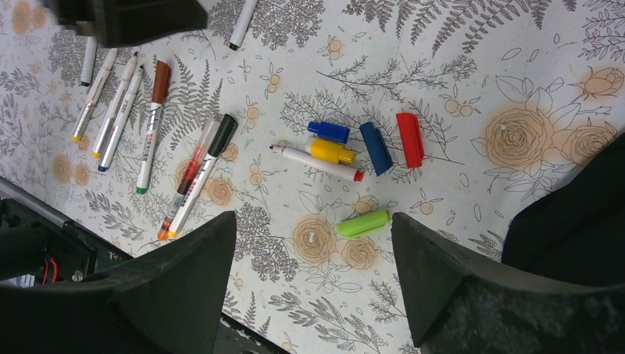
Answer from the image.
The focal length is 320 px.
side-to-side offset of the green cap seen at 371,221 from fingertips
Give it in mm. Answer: I'd say 44 millimetres right.
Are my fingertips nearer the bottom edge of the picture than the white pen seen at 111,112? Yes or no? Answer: Yes.
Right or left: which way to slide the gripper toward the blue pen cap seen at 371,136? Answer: Confirmed: right.
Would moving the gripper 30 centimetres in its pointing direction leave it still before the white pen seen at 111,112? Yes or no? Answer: no
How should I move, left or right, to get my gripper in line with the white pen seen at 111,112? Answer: Left, I think.
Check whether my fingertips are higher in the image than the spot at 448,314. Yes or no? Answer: Yes.
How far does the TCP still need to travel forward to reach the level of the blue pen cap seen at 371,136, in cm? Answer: 10.0 centimetres ahead.
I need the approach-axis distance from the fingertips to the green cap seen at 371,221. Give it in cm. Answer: Still 5.1 centimetres.
